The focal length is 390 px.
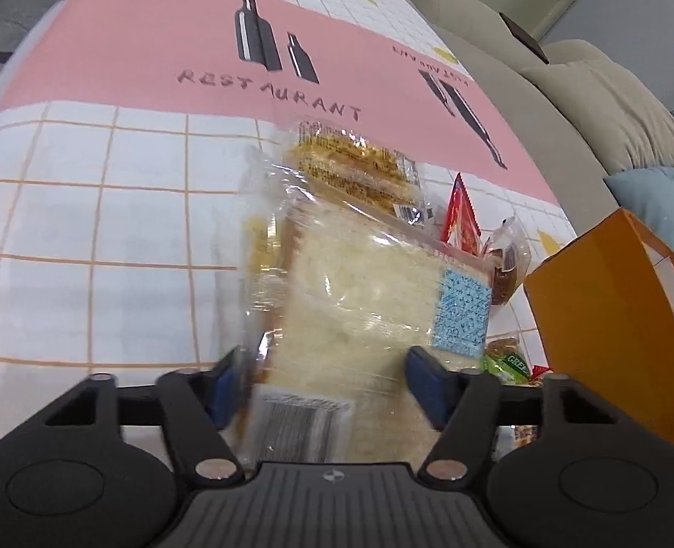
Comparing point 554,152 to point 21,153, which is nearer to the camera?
point 21,153

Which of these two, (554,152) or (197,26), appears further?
(554,152)

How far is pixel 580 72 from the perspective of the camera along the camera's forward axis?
2.780ft

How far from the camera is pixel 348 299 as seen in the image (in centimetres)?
14.4

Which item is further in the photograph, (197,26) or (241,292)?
(197,26)

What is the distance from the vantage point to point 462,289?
0.170 metres

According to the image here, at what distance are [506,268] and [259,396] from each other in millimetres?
183

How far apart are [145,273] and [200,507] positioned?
141 millimetres

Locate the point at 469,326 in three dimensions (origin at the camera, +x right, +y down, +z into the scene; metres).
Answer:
(0.059, 0.024, 0.167)

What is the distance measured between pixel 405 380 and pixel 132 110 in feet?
0.738

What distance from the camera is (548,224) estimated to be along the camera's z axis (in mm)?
431

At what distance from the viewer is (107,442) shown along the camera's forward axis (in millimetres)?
61

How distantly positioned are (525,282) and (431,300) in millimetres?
203

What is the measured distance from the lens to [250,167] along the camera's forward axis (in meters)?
0.230

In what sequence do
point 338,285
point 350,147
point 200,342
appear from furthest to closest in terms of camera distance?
1. point 350,147
2. point 200,342
3. point 338,285

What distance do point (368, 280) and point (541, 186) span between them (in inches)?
18.02

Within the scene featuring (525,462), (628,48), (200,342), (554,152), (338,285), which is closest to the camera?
(525,462)

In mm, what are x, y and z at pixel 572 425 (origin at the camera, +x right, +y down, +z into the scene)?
(48, 31, 66)

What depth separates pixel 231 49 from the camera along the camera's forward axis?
297 mm

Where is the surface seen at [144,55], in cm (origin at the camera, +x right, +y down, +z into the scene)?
(-15.0, -16.9, 24.5)

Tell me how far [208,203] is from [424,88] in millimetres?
364

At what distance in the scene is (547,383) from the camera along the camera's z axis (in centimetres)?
8.8

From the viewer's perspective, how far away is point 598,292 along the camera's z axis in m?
0.253
